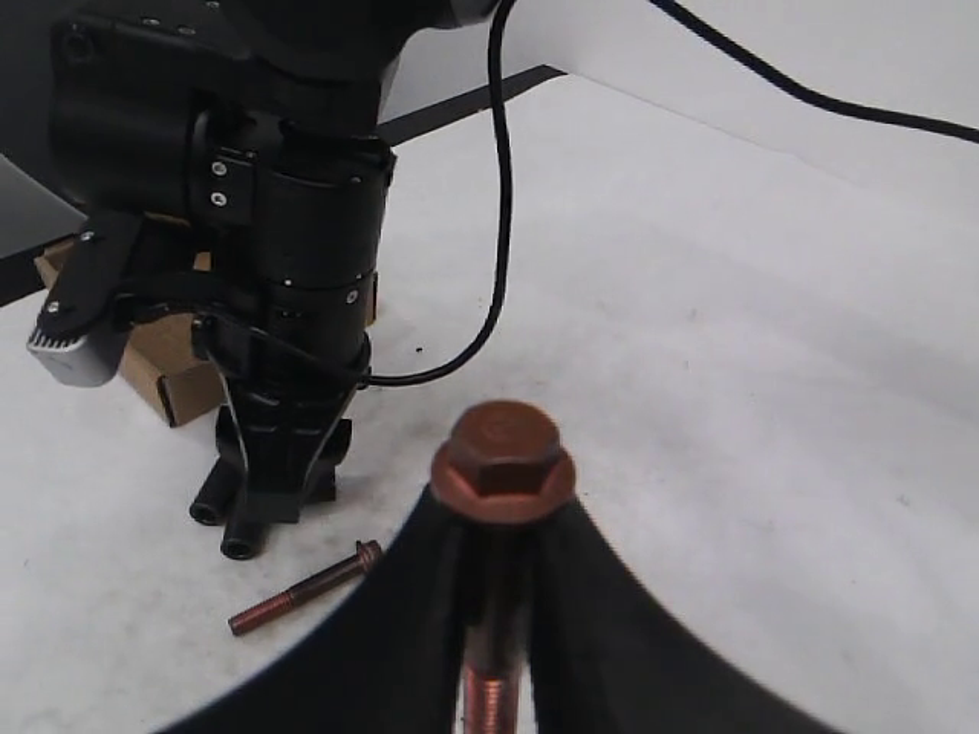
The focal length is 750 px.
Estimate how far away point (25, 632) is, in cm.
34.0
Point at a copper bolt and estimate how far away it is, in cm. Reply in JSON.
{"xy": [364, 549], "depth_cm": 36.9}
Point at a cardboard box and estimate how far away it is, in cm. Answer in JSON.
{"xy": [181, 389], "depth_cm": 42.5}
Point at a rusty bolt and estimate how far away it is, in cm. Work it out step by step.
Pixel: (500, 470)
Opposite edges: (433, 462), (572, 462)
Size in pixels = 572 − 433 = 139 px
Physical size ≈ 1.9 cm
Distance = focal length × physical size ÷ size in pixels = 750 × 1.9 ÷ 139 = 10.3 cm
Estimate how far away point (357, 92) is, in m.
0.239
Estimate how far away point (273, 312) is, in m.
0.285
